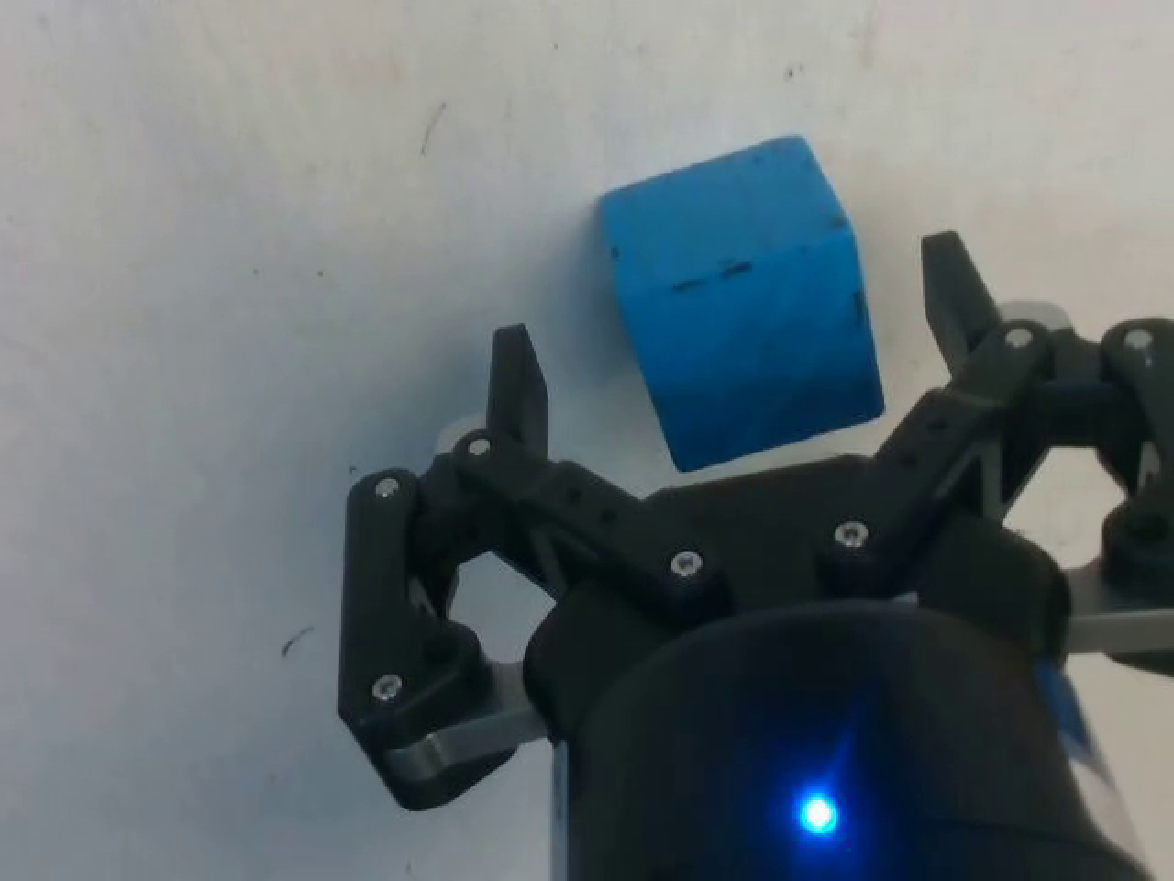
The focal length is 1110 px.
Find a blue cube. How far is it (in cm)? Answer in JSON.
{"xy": [736, 265], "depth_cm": 22.5}
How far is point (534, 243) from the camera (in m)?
0.270
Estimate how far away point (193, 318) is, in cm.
27.8
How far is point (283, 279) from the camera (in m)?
0.272
